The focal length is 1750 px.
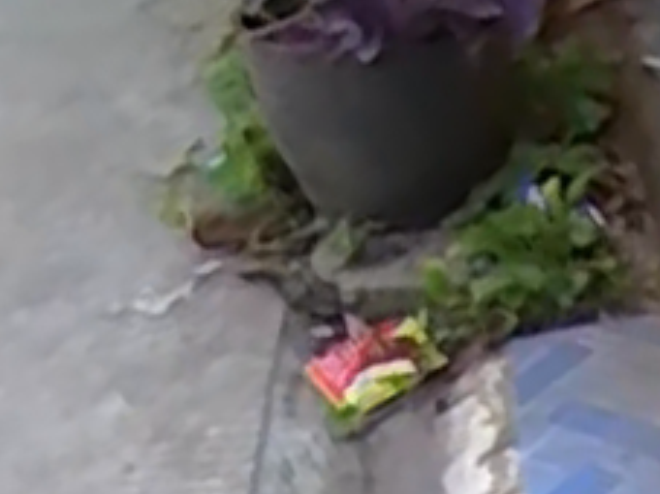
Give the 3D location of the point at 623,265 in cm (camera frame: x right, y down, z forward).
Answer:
(26.5, 1.7, 156.7)

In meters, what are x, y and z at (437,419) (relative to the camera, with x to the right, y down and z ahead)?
(0.092, 0.149, 1.505)

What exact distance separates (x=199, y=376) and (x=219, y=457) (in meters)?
0.156

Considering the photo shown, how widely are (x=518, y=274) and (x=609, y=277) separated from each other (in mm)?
84

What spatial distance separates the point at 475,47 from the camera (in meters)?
1.496

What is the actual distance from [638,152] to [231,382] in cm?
59.3

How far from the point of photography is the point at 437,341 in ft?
5.120

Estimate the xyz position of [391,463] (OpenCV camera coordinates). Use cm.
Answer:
(5.2, 18.3, 148.5)

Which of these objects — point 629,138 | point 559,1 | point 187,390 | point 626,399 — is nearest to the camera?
point 626,399

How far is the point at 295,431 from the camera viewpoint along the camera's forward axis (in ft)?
4.960

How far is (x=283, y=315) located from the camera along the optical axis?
1.638 meters

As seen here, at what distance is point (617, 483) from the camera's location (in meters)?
1.332

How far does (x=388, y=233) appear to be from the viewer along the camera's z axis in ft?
5.421

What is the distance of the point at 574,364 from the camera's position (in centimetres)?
149.1

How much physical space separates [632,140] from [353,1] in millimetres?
521

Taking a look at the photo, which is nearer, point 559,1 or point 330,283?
point 330,283

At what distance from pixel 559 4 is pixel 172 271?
679mm

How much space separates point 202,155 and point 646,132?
1.626 ft

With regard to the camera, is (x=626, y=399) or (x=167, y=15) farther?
(x=167, y=15)

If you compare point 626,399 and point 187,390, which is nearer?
point 626,399

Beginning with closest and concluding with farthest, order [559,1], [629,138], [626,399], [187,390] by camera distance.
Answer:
1. [626,399]
2. [187,390]
3. [629,138]
4. [559,1]

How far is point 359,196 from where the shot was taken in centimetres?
164.6

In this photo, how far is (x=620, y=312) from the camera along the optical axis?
1.551 meters
